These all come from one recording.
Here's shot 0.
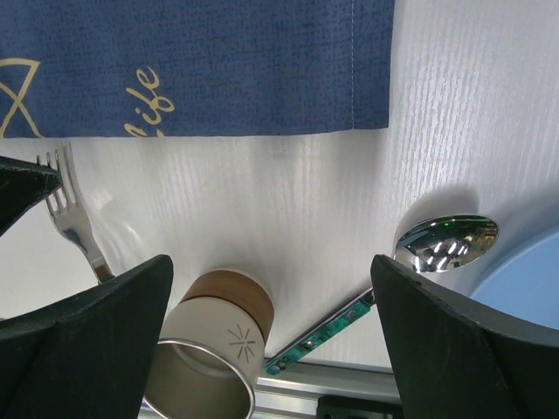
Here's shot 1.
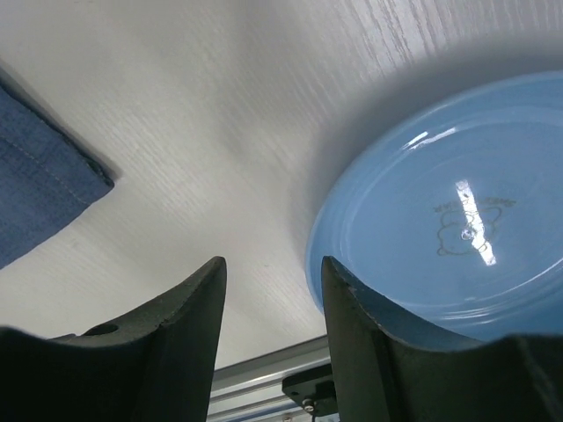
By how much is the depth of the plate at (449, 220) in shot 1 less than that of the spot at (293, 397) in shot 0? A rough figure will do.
10 cm
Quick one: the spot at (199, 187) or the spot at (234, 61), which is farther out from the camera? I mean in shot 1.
the spot at (199, 187)
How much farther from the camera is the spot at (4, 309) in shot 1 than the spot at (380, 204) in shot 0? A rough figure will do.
6 cm
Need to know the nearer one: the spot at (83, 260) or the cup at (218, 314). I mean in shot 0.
the cup at (218, 314)
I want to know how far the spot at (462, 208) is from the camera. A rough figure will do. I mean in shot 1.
20 cm
